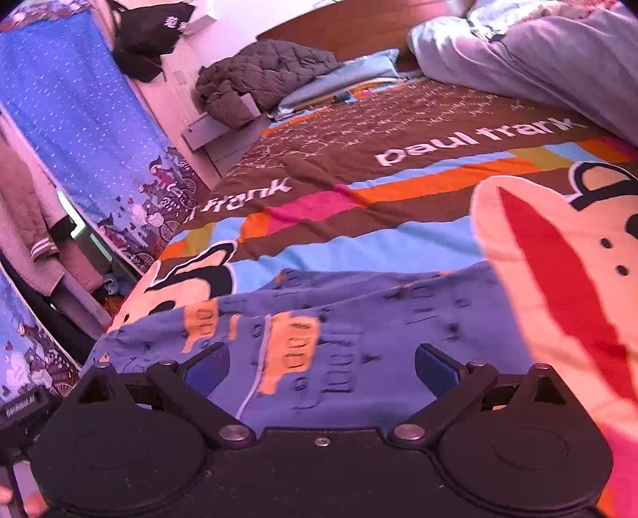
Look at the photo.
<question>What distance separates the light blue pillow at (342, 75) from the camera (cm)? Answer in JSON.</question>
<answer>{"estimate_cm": 119.8}</answer>
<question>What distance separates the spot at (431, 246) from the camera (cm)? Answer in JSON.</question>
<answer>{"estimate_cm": 27.9}</answer>
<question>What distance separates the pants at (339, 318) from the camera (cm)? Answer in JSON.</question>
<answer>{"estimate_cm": 23.8}</answer>
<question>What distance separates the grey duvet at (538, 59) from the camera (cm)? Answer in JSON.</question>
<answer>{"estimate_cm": 36.6}</answer>
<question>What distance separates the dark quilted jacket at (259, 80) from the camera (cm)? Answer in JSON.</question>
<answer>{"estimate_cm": 115.9}</answer>
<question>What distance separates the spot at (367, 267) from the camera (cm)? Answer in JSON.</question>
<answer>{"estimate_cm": 28.9}</answer>
